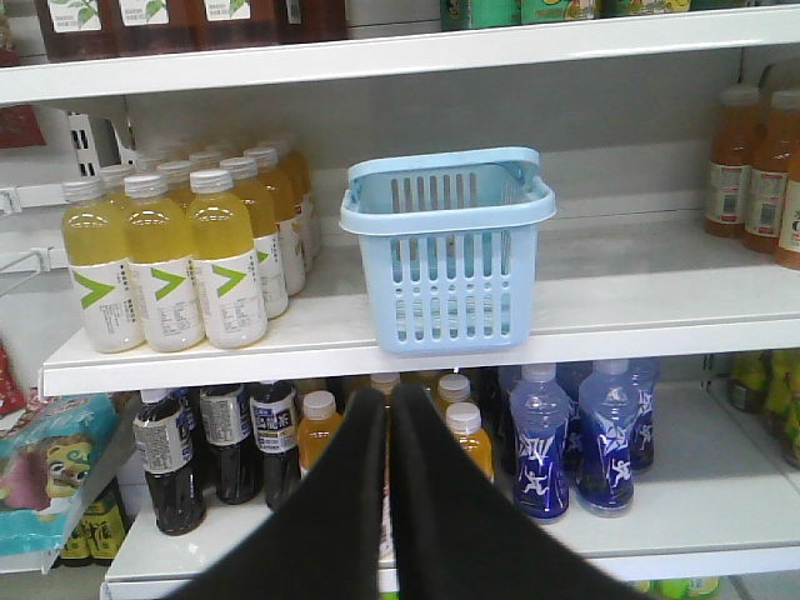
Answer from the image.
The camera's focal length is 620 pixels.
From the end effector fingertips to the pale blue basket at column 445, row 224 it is 43 cm.
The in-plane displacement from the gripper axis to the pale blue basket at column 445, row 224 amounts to 6 cm to the right and 9 cm down.
